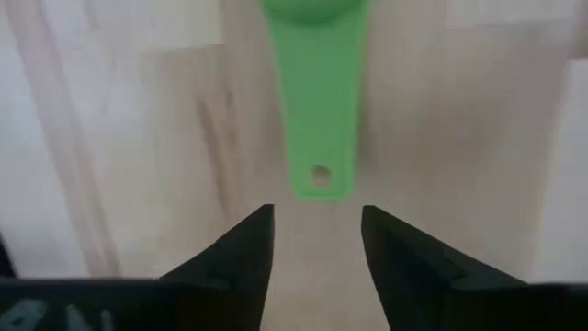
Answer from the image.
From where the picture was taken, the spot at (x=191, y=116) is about 6.0 inches away.
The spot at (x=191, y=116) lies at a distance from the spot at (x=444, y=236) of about 5.5 inches.
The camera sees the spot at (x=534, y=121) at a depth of 4.9 inches.
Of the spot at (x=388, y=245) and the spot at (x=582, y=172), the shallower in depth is the spot at (x=388, y=245).
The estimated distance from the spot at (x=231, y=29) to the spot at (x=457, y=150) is 4.6 inches.
